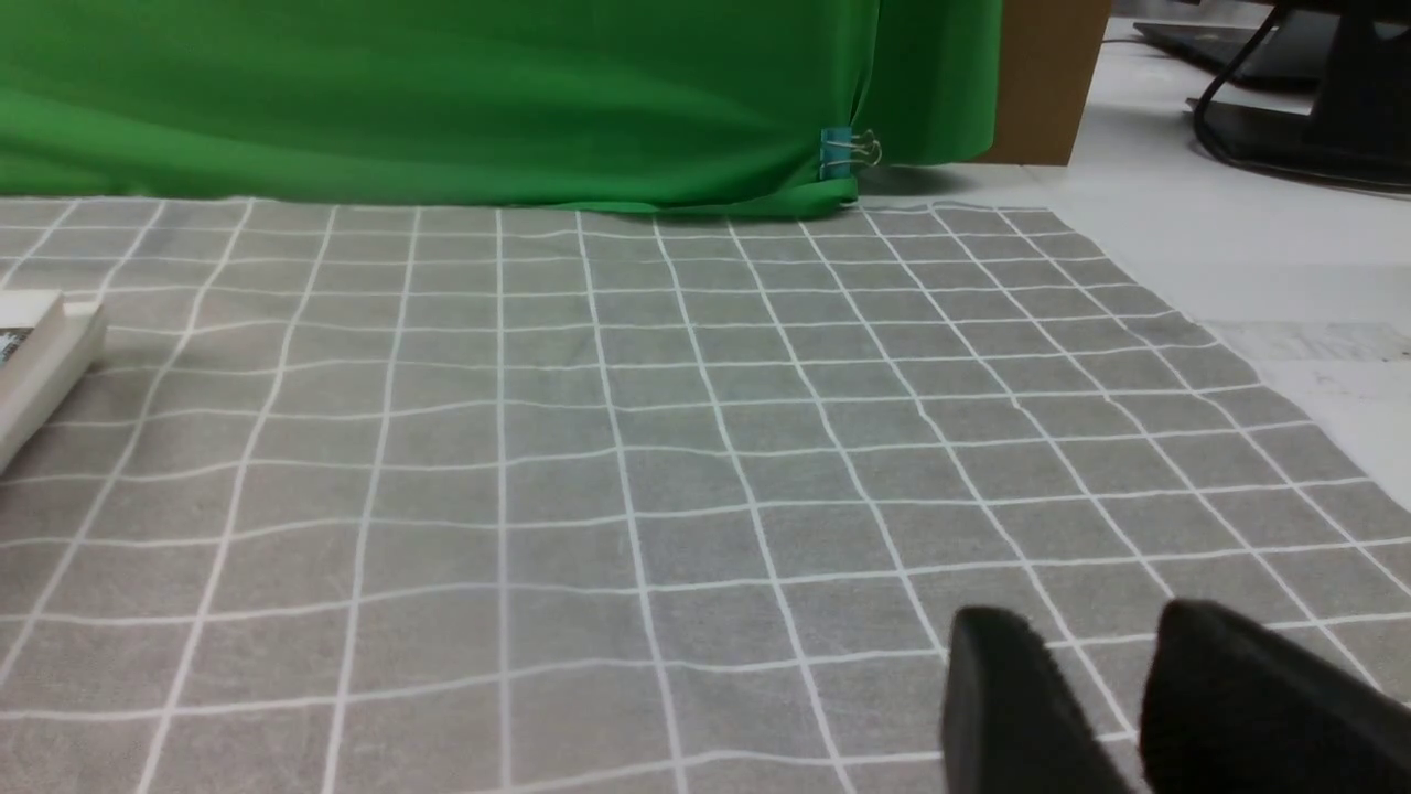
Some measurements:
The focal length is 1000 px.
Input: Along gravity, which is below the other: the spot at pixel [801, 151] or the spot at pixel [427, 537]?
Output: spot at pixel [427, 537]
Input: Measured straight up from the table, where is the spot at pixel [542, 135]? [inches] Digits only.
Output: 1.5
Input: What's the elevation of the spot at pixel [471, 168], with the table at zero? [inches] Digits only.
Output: 0.6
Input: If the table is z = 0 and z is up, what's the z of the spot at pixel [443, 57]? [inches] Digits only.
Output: 3.1
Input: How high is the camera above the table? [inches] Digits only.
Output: 9.3
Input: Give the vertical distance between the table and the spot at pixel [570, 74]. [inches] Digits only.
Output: 2.9
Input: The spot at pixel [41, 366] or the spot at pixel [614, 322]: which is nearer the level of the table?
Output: spot at pixel [614, 322]
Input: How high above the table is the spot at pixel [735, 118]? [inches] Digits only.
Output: 2.1
